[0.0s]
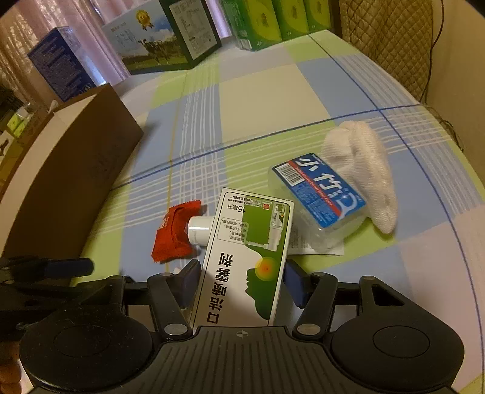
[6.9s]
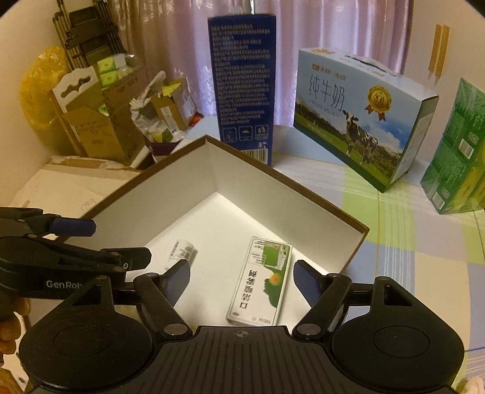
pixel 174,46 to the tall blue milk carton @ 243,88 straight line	131 centimetres
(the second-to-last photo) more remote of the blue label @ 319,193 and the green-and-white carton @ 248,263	The blue label
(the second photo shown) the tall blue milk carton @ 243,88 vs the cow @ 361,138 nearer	The tall blue milk carton
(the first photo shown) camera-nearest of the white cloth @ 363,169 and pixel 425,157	The white cloth @ 363,169
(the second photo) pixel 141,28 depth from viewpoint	107 centimetres
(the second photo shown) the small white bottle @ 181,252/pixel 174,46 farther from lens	Pixel 174,46
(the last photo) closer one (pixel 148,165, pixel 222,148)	Pixel 222,148
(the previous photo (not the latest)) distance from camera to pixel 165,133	33 centimetres
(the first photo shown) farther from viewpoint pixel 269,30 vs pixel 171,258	Pixel 269,30
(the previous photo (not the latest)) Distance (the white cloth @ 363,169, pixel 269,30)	43 centimetres
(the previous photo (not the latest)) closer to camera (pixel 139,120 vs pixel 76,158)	Pixel 76,158
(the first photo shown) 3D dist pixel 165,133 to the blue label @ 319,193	27 centimetres
